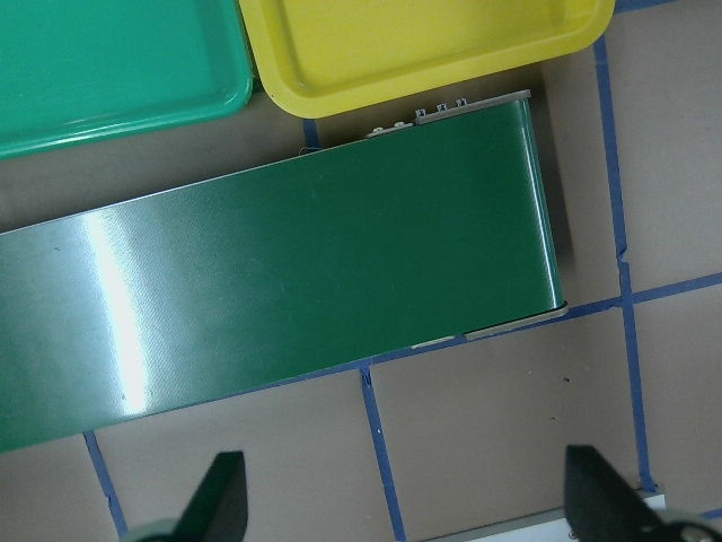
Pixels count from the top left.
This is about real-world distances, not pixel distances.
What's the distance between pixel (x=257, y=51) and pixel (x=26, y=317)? approximately 24.5 cm
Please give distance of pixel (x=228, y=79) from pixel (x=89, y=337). approximately 21.1 cm
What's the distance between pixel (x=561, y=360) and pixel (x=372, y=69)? approximately 29.6 cm
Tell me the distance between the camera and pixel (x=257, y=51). approximately 37.2 cm
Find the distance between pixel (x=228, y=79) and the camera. approximately 39.2 cm
